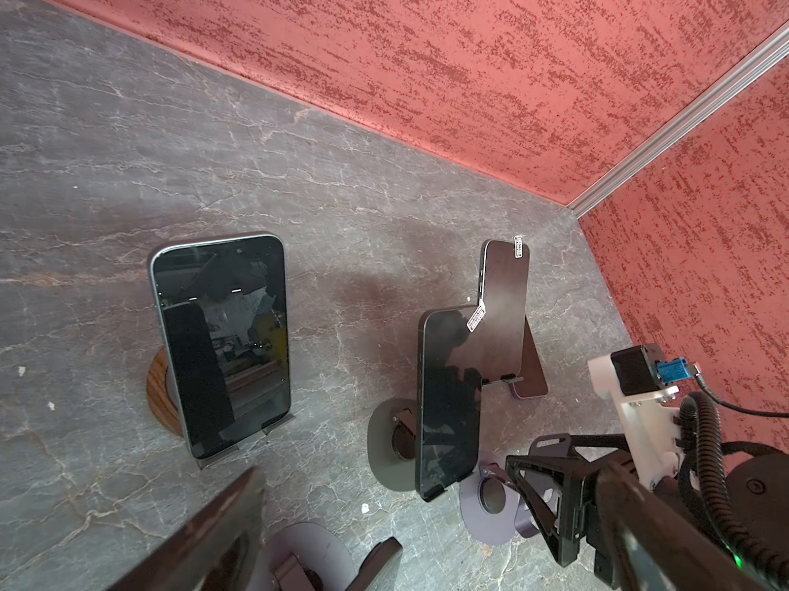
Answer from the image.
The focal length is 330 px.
- In the wrist cam, what up/down offset separates the end effector's pointing axis from the round-footed stand at (486, 509)?
1. down by 27cm 2. up by 27cm
- 1
- Determine the lateral and vertical displacement of the end effector required to align it with the dark phone at (217, 279) in the gripper frame.
1. right by 12cm and up by 1cm 2. left by 12cm and up by 1cm
- 2
- Align with the round-footed stand at (486, 509): left or right?
1. right 2. left
- 1
- From the fingertips, how far forward (along the gripper axis) is the round-footed stand at (486, 509)?
1. 16cm 2. 25cm
- 1
- What's the approach distance from the fingertips to the dark phone at (217, 279)?
1. 25cm 2. 52cm 3. 12cm 4. 111cm
- 3
